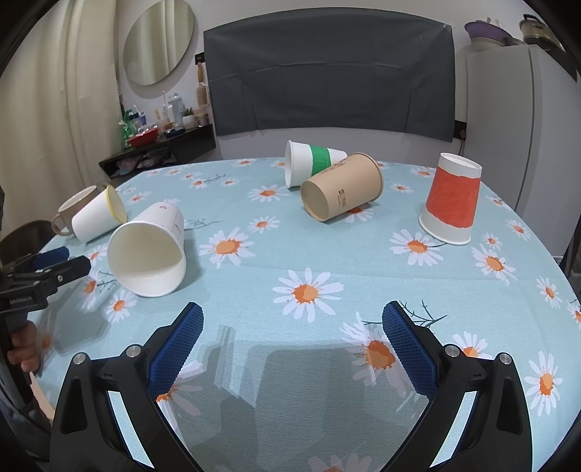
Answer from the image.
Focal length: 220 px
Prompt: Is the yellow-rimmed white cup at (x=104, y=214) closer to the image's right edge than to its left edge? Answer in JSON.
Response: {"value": "no"}

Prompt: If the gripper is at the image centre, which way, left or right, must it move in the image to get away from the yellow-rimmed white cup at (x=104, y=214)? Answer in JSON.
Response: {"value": "right"}

